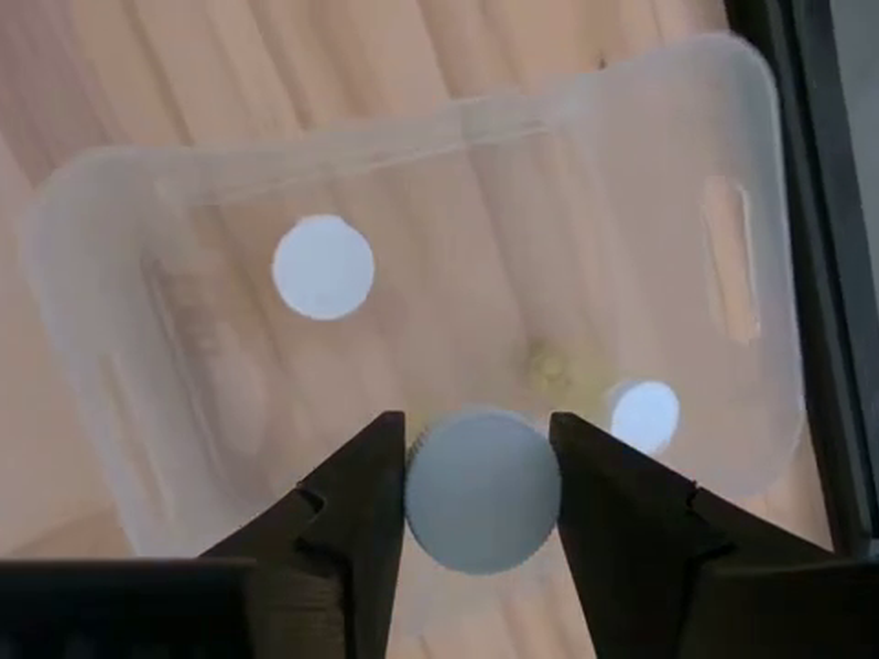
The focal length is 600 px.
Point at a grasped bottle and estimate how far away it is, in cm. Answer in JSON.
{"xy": [484, 489], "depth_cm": 9.2}
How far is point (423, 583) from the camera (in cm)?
25.4
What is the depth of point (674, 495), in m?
0.073
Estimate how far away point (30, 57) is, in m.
0.185
